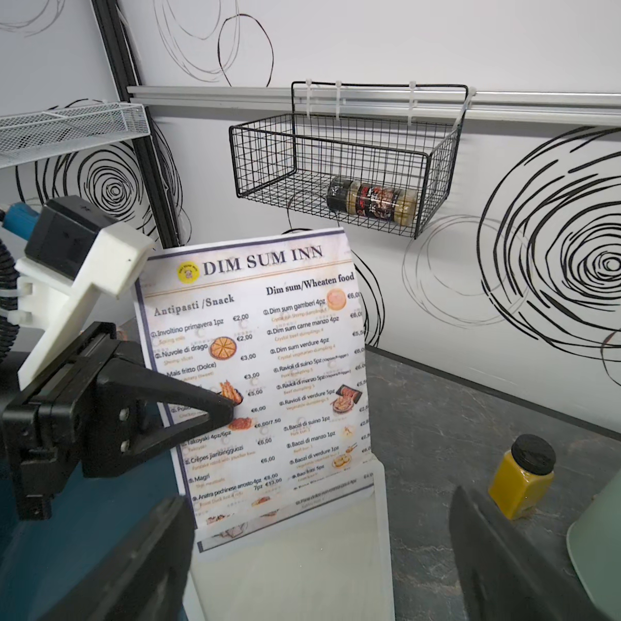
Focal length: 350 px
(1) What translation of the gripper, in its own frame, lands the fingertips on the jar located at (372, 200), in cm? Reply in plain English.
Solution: Should be 5.7 centimetres to the right, 1.2 centimetres up and 35.6 centimetres forward.
